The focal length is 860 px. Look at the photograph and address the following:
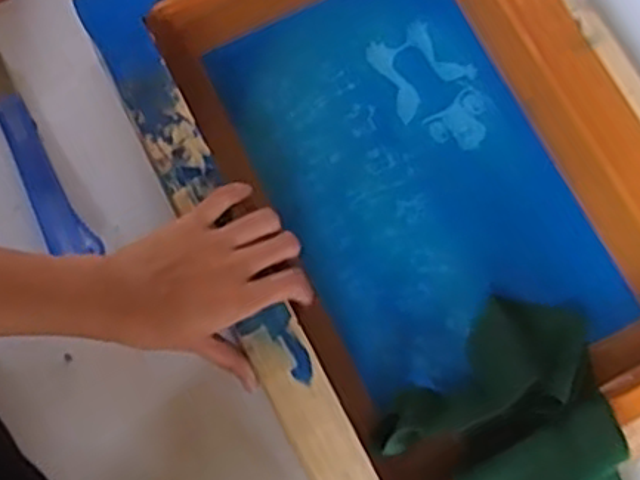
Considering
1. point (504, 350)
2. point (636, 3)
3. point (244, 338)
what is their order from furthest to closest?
point (636, 3) > point (504, 350) > point (244, 338)

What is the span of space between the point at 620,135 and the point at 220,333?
0.302m

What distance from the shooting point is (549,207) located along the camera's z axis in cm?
62.0

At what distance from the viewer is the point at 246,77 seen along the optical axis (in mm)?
580

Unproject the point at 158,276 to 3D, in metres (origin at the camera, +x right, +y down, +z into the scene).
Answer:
(-0.093, 0.021, 0.491)

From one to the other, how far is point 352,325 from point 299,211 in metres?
0.079

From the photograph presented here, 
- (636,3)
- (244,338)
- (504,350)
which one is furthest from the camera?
(636,3)

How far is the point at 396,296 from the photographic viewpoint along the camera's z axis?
581 mm

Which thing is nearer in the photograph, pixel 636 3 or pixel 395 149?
pixel 395 149

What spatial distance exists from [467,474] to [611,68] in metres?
0.281

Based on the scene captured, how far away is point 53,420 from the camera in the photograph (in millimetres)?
535

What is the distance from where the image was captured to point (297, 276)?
534 mm

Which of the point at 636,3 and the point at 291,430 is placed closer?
the point at 291,430

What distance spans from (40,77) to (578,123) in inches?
14.70

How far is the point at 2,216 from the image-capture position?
0.551 m

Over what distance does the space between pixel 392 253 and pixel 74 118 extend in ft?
0.771

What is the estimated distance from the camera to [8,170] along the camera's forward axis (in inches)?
21.96

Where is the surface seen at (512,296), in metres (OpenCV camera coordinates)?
(0.123, 0.034, 0.602)

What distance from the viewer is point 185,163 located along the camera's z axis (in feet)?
1.767

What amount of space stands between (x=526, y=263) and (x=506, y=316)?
4.2 cm

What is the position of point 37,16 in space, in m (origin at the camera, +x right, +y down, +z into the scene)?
(-0.201, -0.158, 0.577)

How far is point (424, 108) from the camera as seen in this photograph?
0.611 m
